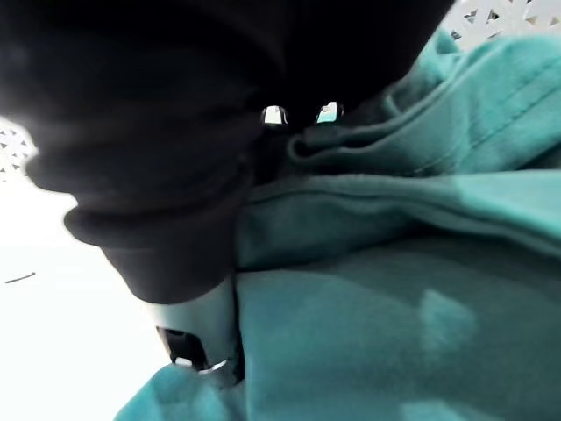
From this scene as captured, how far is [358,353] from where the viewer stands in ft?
0.243

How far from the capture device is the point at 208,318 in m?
0.076

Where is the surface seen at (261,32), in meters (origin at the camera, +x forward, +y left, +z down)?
(0.047, 0.002, -0.033)

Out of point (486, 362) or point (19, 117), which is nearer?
point (19, 117)

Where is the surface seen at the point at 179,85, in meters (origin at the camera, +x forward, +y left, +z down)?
(0.044, 0.016, -0.022)

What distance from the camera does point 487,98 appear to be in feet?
0.226

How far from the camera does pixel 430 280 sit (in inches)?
3.07

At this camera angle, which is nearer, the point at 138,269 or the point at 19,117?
the point at 19,117

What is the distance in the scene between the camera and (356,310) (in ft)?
0.246

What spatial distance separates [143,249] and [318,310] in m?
0.049

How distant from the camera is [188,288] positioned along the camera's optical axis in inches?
2.80

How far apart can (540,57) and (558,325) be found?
7.1 cm

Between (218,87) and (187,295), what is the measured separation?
52 millimetres

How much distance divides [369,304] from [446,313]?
2.2 cm

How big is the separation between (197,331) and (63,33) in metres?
0.072

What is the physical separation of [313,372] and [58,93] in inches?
3.34

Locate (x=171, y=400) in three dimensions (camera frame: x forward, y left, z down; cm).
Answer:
(9.8, 3.8, 6.7)

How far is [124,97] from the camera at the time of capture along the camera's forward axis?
42 millimetres

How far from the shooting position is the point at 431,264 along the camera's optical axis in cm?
8.0

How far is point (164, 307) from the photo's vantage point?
7.3 centimetres

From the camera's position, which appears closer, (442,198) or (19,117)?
(19,117)
